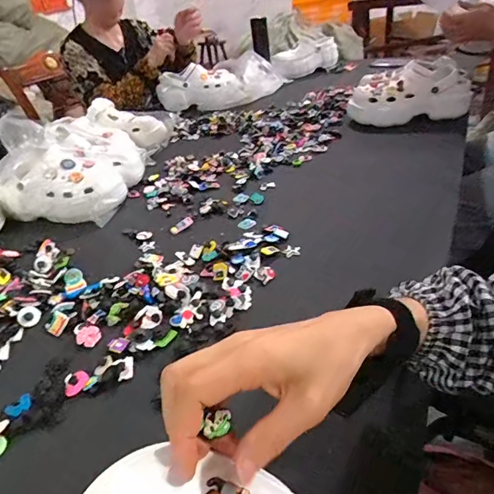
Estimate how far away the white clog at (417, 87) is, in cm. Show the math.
Endpoints: (348, 101), (471, 85)
Actual size ~ 30.4 cm
Size in pixels = sqrt((471 - 348)**2 + (101 - 85)**2) = 124 px
Focal length ~ 400 px
Distance from the camera = focal length * actual size / size in pixels = 400 * 30.4 / 124 = 98.1 cm
